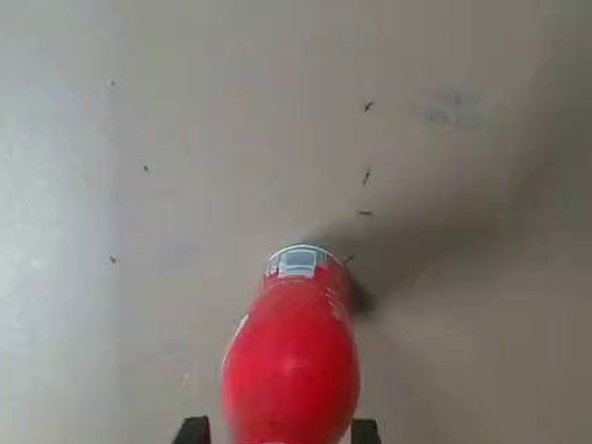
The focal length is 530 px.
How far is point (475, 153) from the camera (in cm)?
27.6
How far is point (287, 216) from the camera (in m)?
0.288
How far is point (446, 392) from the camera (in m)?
0.313
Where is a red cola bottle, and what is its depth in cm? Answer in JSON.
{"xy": [290, 369], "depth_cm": 17.0}
